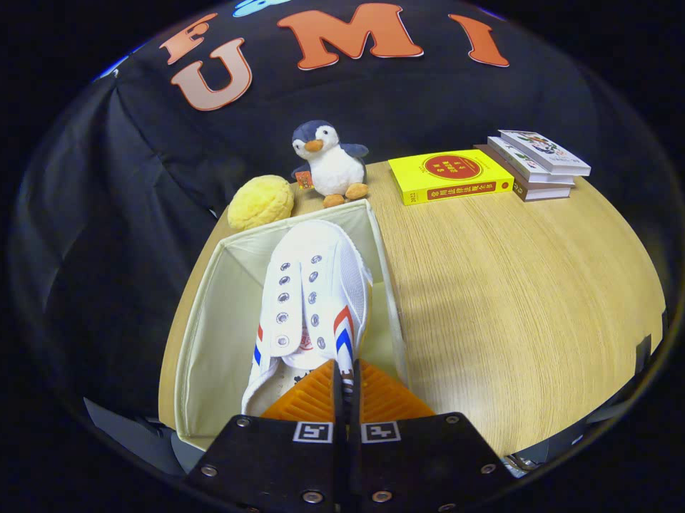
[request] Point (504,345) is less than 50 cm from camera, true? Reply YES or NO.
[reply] YES
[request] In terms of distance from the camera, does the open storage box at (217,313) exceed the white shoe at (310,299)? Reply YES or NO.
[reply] YES
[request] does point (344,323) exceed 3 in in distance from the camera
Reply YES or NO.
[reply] YES
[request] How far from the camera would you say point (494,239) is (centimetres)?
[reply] 34.2
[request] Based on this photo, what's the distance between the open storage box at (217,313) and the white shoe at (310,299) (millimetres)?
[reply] 141
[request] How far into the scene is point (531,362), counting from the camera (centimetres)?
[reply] 19.6
